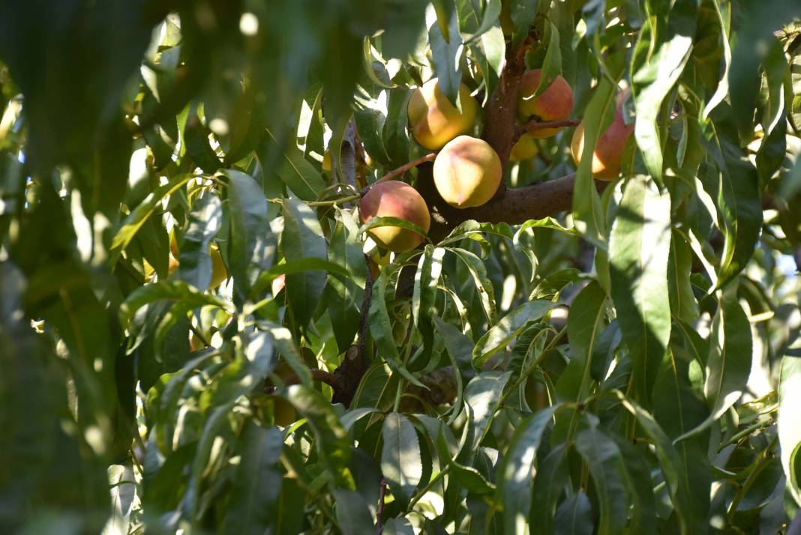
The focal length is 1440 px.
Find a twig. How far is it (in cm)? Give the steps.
Pixel: (355, 351)
Edge pixels: (344, 405), (368, 258)
Span in the image = √((368 − 344)² + (405 − 258)²) = 149 px
Real span ≈ 13.3 cm
Depth = focal length × real span ÷ span in the image = 1440 × 13.3 ÷ 149 = 128.5 cm
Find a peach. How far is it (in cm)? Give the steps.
Pixel: (605, 146)
Edge pixels: (592, 176), (624, 94)
Span in the image = √((624 − 592)² + (176 − 94)²) = 88 px
Real span ≈ 7.6 cm
Depth = focal length × real span ÷ span in the image = 1440 × 7.6 ÷ 88 = 124.4 cm
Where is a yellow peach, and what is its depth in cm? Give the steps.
Pixel: (467, 171)
Edge pixels: (462, 207), (472, 138)
Span in the image = √((472 − 462)² + (207 − 138)²) = 70 px
Real span ≈ 6.2 cm
Depth = focal length × real span ÷ span in the image = 1440 × 6.2 ÷ 70 = 127.5 cm
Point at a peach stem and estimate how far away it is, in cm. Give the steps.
Pixel: (407, 167)
Edge pixels: (375, 182), (436, 153)
Span in the image = √((436 − 375)² + (182 − 153)²) = 68 px
Real span ≈ 6.1 cm
Depth = focal length × real span ÷ span in the image = 1440 × 6.1 ÷ 68 = 129.2 cm
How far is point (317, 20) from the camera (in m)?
0.661
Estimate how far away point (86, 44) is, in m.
0.663
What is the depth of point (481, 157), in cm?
126.9
